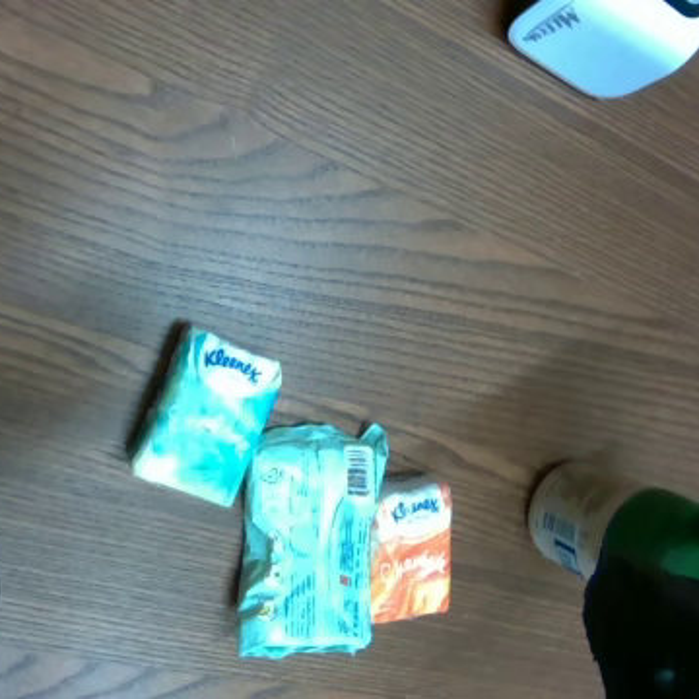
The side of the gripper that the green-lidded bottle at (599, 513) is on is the right.
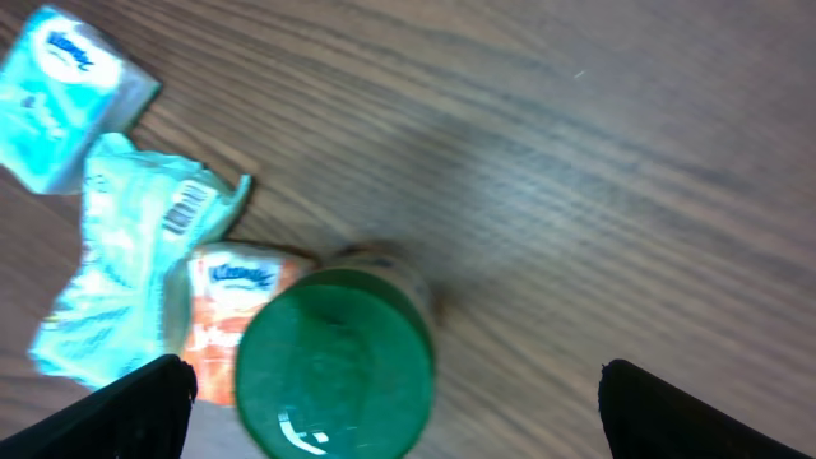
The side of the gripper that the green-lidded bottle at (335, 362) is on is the left.
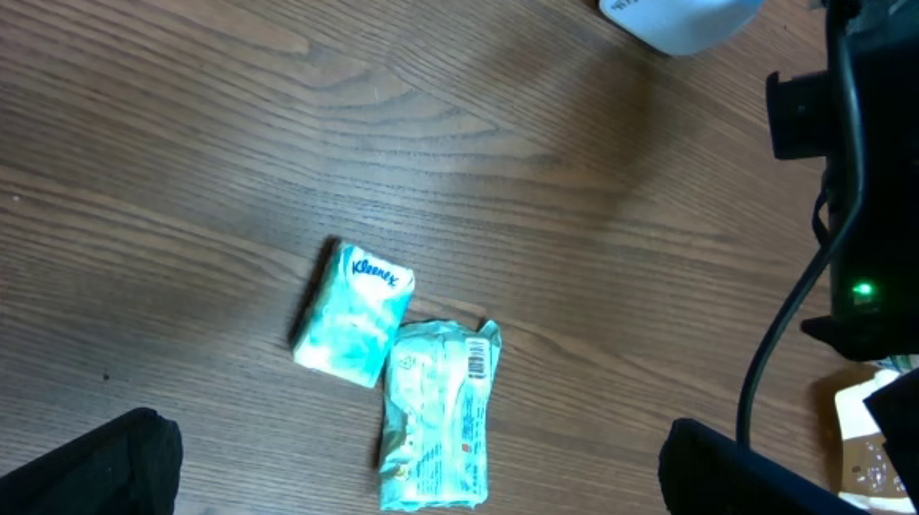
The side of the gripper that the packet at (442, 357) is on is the right.
